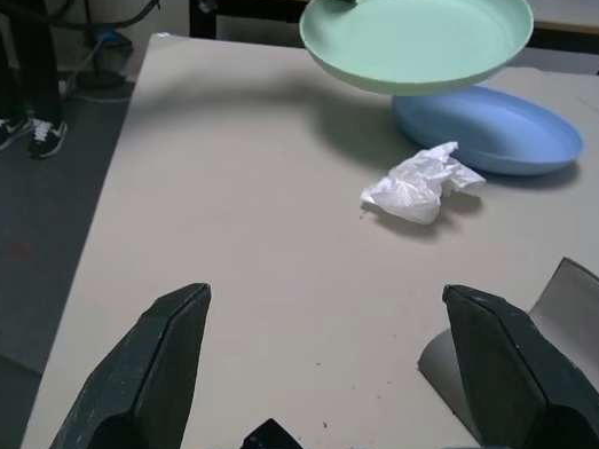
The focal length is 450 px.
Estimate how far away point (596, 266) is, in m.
0.320
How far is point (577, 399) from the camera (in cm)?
7.7
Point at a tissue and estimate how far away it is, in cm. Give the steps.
Location: (409, 193)
Opposite edges: (405, 160), (437, 212)
Size in the image = sqrt((437 - 405)^2 + (212 - 160)^2) = 61 px
Physical size: about 4.5 cm
Distance from the camera = focal length * physical size / size in the image = 450 * 4.5 / 61 = 33.2 cm
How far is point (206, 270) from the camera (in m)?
0.261
